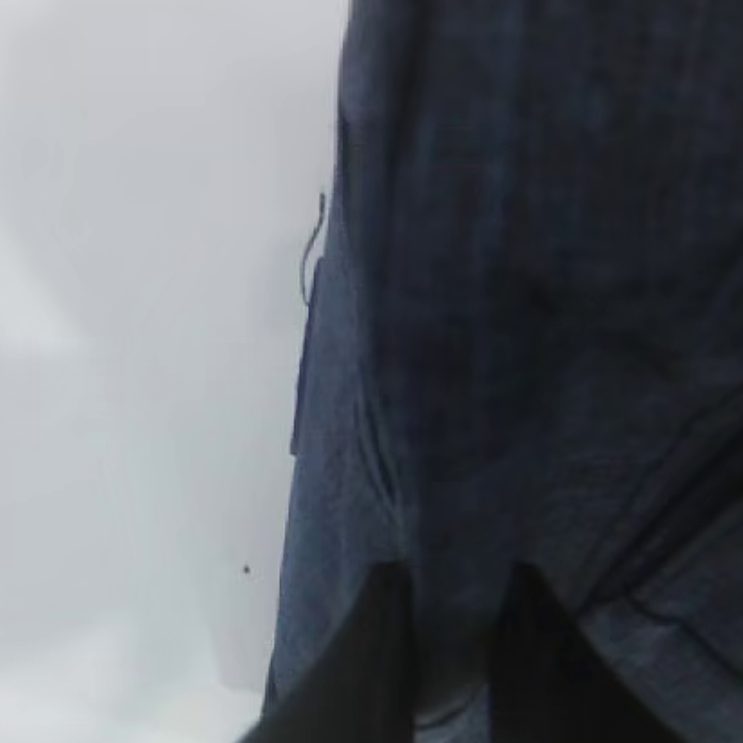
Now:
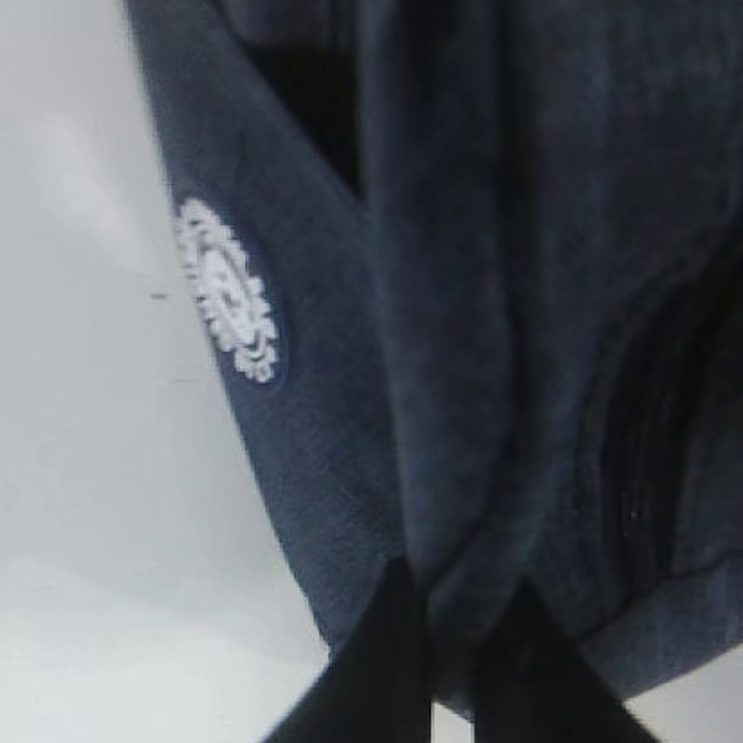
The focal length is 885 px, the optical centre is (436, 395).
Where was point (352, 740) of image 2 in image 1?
on the gripper
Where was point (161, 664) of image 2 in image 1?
out of view
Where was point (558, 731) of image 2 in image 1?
on the gripper
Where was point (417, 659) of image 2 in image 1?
on the gripper
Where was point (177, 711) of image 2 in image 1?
out of view
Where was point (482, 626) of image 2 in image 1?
on the gripper
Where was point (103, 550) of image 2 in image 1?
out of view
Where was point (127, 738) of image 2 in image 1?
out of view
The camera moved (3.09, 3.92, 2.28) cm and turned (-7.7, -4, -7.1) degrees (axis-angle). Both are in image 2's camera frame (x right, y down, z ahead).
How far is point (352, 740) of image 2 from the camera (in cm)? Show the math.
Same point in image 1: it moves with the camera, so can't triangulate
Depth ≈ 7.8 cm
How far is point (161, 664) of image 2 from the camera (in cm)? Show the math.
Same point in image 1: out of view, so can't triangulate
Depth ≈ 18.7 cm
